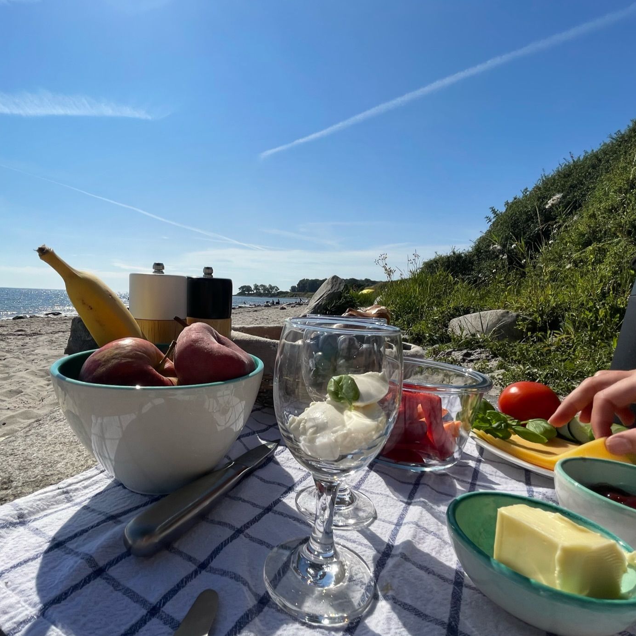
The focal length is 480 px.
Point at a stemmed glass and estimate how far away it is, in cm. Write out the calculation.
Position in the image: (332, 451)
Edge pixels: (315, 621), (343, 323)
Apparent size = √((343 - 315)² + (621 - 323)²) = 299 px
True size ≈ 17.5 cm
Distance from the camera = focal length × true size / apparent size = 480 × 17.5 / 299 = 28.1 cm
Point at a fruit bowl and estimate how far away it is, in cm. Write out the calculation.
Position in the image: (154, 424)
Edge pixels: (63, 413), (239, 432)
Apparent size = √((239 - 63)² + (432 - 413)²) = 177 px
True size ≈ 11.7 cm
Distance from the camera = focal length × true size / apparent size = 480 × 11.7 / 177 = 31.7 cm
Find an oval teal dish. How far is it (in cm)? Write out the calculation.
Position in the image: (536, 593)
Edge pixels: (447, 521), (632, 622)
Apparent size = √((632 - 447)² + (622 - 521)²) = 211 px
True size ≈ 10.1 cm
Distance from the camera = focal length × true size / apparent size = 480 × 10.1 / 211 = 23.0 cm
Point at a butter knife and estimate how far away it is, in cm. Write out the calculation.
Position in the image: (188, 502)
Edge pixels: (127, 546), (275, 442)
Apparent size = √((275 - 127)² + (546 - 442)²) = 181 px
True size ≈ 11.3 cm
Distance from the camera = focal length × true size / apparent size = 480 × 11.3 / 181 = 30.0 cm
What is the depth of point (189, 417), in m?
0.316
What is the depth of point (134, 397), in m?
0.299
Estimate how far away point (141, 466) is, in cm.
32.6
